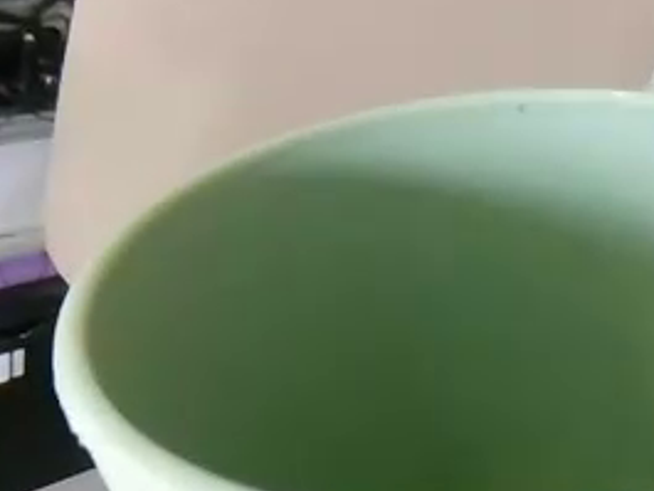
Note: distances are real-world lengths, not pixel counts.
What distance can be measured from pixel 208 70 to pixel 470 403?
0.39 m

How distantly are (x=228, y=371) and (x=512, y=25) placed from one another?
0.27 meters

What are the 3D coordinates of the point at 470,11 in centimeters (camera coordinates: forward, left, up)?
(35.4, -5.5, 9.6)

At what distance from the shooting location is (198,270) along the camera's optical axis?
9.9cm

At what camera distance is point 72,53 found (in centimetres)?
58.4

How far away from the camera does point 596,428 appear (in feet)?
0.40

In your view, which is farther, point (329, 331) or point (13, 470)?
point (13, 470)

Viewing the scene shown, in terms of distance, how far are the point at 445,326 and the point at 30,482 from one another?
84.71 inches

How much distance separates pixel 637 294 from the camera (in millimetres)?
112

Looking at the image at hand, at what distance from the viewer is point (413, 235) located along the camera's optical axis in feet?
0.38

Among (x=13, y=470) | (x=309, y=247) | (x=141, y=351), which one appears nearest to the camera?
(x=141, y=351)

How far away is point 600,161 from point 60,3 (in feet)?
6.30

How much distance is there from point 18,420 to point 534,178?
204.2cm

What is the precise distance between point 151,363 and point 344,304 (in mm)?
31

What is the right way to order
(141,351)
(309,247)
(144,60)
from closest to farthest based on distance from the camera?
(141,351), (309,247), (144,60)

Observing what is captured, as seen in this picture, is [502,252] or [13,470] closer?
[502,252]

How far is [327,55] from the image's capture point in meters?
0.41

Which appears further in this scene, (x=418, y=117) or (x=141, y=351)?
(x=418, y=117)

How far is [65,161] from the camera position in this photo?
611 millimetres

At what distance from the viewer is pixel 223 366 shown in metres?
0.10

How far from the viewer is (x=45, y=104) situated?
203.0 centimetres

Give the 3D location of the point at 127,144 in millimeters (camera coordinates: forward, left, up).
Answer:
(549, 125, 64)

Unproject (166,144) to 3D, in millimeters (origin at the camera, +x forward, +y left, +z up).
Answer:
(520, 95, 60)
